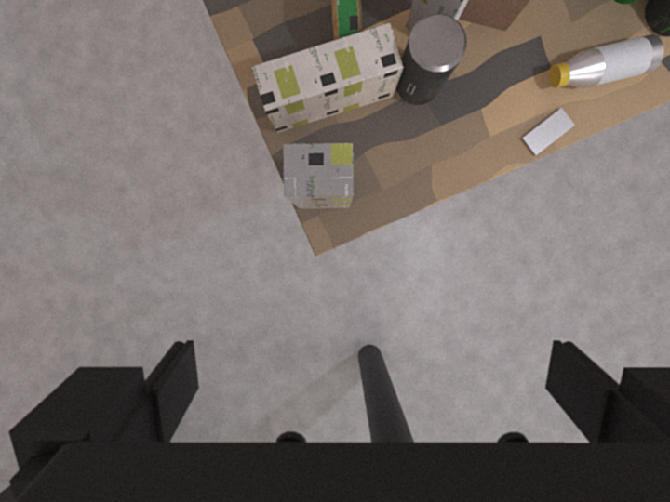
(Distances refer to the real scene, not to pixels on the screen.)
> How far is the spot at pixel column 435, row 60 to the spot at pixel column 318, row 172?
19 centimeters
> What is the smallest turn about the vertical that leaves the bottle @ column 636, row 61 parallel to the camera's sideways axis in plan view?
13 deg
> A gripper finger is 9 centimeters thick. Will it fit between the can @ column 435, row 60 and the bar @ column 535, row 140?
yes
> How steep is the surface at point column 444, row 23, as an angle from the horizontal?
0 deg
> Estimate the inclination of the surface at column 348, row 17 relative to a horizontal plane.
26 deg
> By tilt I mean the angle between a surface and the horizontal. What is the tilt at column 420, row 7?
90 deg
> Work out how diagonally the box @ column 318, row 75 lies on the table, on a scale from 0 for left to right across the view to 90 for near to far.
17 deg
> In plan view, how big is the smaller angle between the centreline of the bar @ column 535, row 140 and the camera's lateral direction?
38 deg
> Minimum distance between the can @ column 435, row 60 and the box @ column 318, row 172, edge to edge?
13 centimeters
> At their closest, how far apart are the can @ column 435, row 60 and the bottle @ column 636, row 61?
15 centimeters
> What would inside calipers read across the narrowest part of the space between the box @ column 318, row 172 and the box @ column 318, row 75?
6 centimeters
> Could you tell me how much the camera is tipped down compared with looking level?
88 deg
